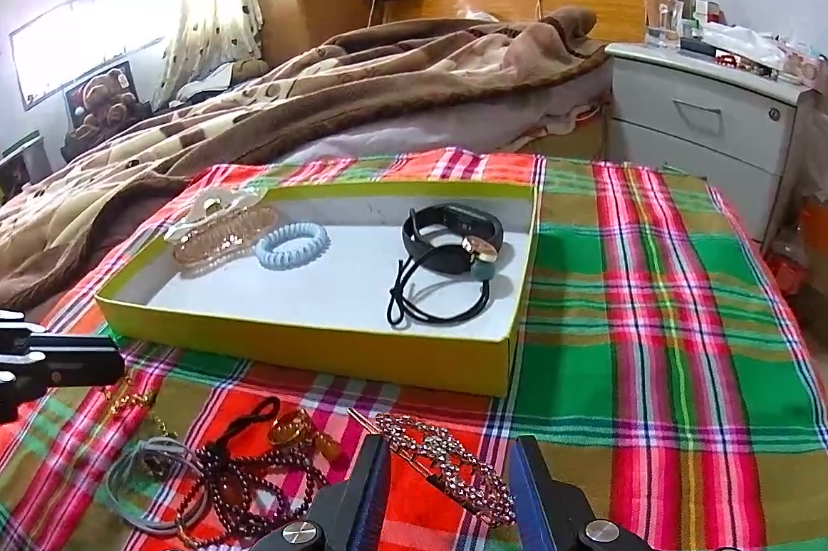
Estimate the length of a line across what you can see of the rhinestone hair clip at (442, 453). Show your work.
Physical size ≈ 1.5 cm
Edge pixels: (423, 477), (455, 438)
Size in the image = √((455 − 423)² + (477 − 438)²) = 50 px
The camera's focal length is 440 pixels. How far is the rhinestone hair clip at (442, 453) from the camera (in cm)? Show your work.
Depth = focal length × physical size ÷ size in the image = 440 × 1.5 ÷ 50 = 13.2 cm
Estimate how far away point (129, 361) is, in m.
0.227
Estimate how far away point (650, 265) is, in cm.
24.7
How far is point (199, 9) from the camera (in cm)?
166.2
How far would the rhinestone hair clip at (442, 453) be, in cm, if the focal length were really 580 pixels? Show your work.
Depth = focal length × physical size ÷ size in the image = 580 × 1.5 ÷ 50 = 17.4 cm
